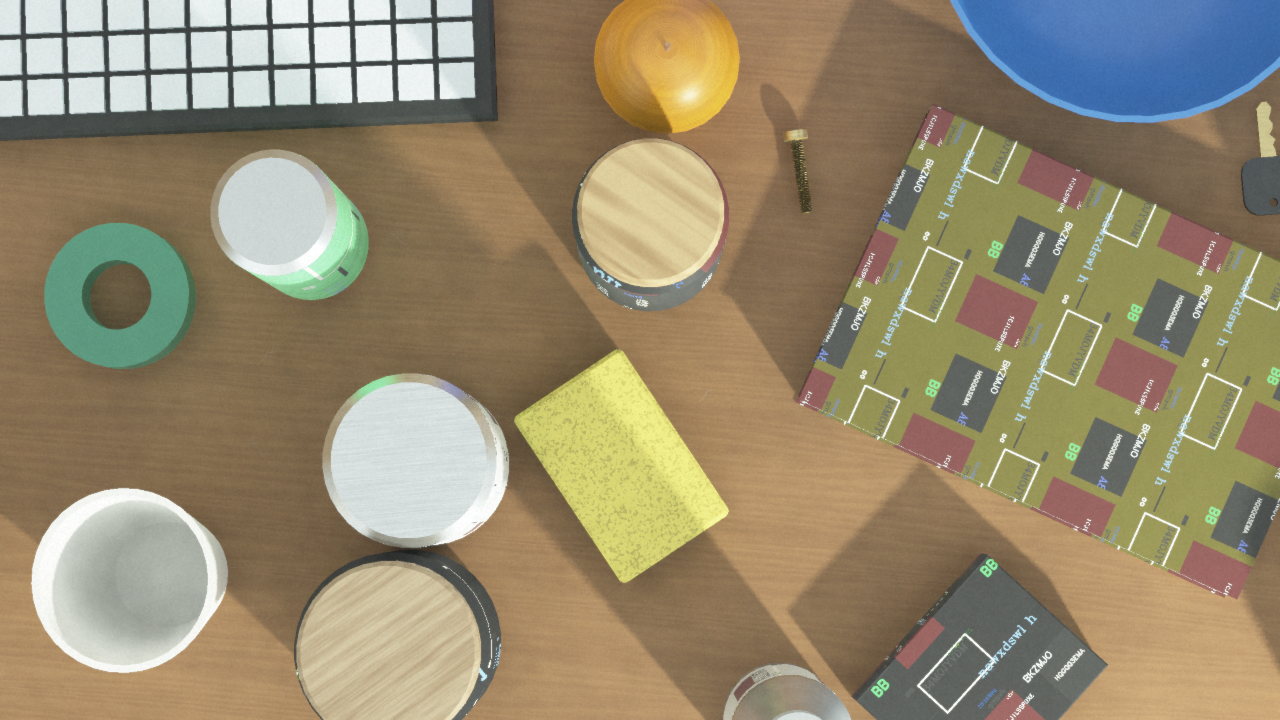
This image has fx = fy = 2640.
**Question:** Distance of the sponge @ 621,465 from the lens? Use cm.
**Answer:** Maybe 119.6 cm.

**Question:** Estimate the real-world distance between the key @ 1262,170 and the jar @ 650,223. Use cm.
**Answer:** My estimate is 31.0 cm.

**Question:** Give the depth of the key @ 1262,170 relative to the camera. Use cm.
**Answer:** 122.9 cm, roughly.

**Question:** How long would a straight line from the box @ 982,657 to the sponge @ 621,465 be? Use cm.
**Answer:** It comes to 18.5 cm.

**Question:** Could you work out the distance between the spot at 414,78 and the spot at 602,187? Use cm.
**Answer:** Estimated: 15.0 cm.

